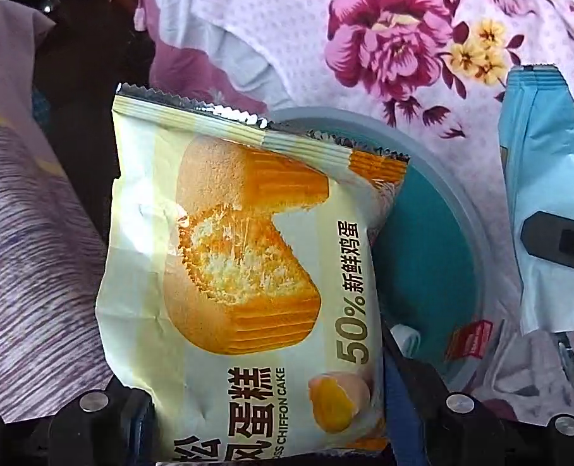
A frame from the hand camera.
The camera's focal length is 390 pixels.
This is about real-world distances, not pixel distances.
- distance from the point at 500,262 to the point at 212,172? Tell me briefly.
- Around 30.4 centimetres.
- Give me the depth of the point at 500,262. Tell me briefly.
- Depth: 31.4 centimetres.
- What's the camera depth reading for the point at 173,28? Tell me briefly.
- Depth: 44.1 centimetres.
